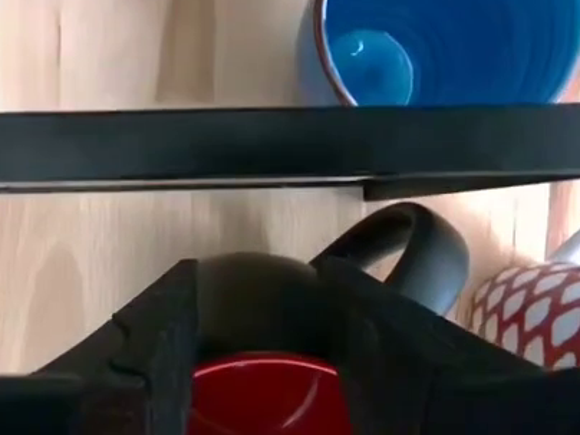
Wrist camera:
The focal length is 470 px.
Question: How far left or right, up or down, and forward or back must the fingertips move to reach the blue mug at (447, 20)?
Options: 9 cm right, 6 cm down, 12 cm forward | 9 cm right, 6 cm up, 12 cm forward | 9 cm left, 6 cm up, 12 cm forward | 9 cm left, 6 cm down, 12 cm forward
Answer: 9 cm right, 6 cm up, 12 cm forward

